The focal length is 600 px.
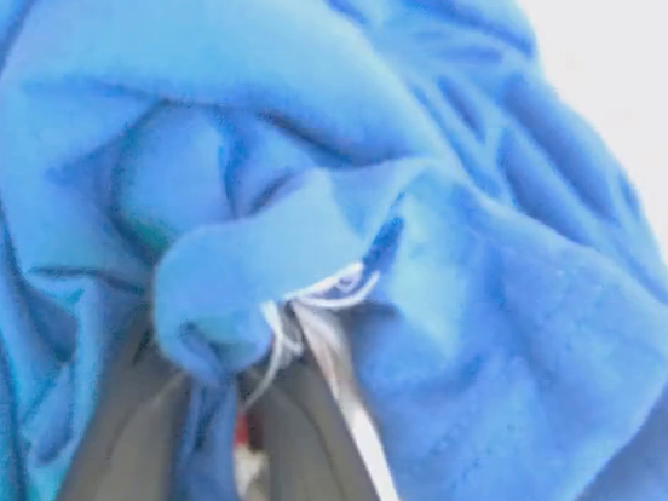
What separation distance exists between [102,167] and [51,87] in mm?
16

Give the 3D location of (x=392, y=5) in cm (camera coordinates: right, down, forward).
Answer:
(1.4, -6.1, 15.2)

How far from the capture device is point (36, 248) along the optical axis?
90 millimetres

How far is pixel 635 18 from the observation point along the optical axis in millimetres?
199

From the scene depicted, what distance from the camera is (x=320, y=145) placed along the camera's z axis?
109 mm

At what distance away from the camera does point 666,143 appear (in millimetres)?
194

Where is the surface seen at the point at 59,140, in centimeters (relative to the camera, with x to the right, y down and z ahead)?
(-4.6, -1.9, 9.3)

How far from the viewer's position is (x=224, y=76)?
3.83 inches

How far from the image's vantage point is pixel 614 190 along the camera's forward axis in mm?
157

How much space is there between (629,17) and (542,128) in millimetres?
70

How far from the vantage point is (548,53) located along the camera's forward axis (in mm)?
187

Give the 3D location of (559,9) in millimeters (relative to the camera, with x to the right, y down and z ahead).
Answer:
(66, -72, 192)

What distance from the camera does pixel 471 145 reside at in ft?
0.468

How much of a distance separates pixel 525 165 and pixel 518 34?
0.035 m

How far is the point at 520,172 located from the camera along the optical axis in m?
0.151
